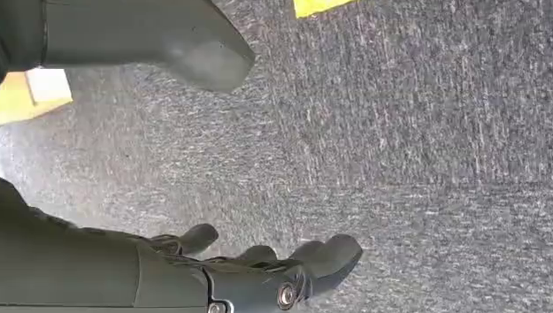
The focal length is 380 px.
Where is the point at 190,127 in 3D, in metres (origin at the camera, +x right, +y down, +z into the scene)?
(-0.227, -0.075, 1.003)

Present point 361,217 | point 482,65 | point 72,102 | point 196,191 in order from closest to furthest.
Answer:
point 482,65, point 361,217, point 196,191, point 72,102

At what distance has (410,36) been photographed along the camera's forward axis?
59.7 cm

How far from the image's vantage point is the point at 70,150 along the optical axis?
5.125 ft

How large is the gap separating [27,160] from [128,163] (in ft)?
3.618

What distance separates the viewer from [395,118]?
0.644m

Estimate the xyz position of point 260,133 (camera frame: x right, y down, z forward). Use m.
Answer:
(-0.037, -0.050, 0.845)

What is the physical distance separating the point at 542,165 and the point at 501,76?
0.132 meters

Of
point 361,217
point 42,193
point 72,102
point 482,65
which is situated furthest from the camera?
point 42,193

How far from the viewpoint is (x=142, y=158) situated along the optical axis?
120.2cm

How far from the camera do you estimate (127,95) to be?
3.810 feet

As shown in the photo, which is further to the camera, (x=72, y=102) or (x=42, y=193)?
(x=42, y=193)

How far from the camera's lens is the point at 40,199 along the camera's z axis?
202.6 centimetres

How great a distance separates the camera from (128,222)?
1385 mm

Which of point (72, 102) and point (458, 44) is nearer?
point (458, 44)

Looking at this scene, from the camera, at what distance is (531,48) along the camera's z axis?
1.669 feet

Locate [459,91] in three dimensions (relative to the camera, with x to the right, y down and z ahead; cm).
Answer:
(26.3, -9.3, 57.3)

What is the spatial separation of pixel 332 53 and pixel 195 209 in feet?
2.007

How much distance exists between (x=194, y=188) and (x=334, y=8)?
0.616 metres

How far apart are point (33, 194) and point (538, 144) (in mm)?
2339

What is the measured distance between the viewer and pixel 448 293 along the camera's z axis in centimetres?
65.9

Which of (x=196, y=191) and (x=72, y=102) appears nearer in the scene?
(x=196, y=191)

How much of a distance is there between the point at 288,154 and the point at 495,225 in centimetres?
39.5
